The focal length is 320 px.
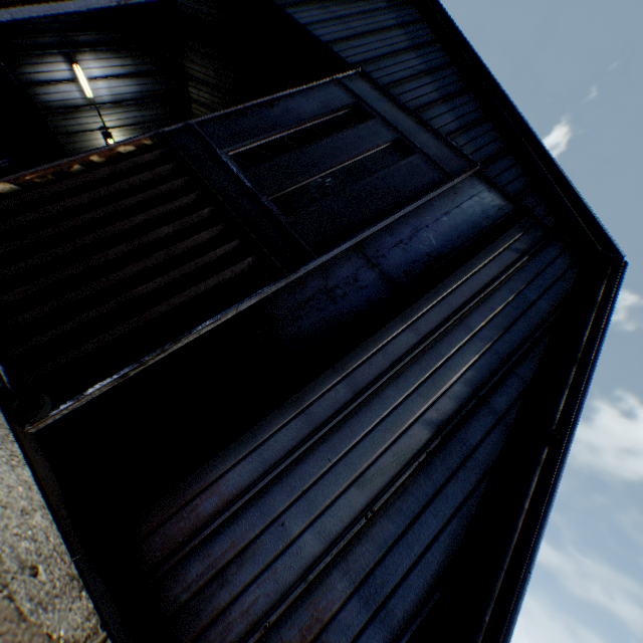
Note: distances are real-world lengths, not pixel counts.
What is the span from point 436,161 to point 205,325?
6887 mm

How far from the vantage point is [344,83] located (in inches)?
352

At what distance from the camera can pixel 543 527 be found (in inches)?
178

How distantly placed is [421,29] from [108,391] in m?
15.2

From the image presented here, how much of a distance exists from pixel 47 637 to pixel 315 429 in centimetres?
334

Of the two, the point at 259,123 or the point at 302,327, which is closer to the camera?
the point at 302,327

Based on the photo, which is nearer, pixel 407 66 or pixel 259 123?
pixel 259 123

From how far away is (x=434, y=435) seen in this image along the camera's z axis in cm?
525

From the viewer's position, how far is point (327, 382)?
536 centimetres

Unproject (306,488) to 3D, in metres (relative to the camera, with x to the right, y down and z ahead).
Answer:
(-0.21, 2.40, 4.62)

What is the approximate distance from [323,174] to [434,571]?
7593 millimetres

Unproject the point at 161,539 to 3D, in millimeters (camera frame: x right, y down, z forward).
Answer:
(-2052, 2786, 4117)

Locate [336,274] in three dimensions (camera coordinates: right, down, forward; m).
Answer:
(0.29, -0.92, 6.32)

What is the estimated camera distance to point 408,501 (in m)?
4.75

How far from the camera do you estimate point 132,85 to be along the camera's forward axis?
19.1 metres

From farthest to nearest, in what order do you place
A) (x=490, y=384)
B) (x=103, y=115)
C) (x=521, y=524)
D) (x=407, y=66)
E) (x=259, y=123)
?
(x=103, y=115) > (x=407, y=66) > (x=259, y=123) > (x=490, y=384) > (x=521, y=524)

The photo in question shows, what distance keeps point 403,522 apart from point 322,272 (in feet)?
14.3

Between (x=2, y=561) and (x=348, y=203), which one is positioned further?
(x=348, y=203)

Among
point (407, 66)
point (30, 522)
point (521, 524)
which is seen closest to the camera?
point (30, 522)

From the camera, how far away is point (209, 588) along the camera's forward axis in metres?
3.98

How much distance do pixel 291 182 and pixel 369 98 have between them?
4154mm

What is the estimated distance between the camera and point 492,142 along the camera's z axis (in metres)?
9.23

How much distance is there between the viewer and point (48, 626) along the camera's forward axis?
2814 mm
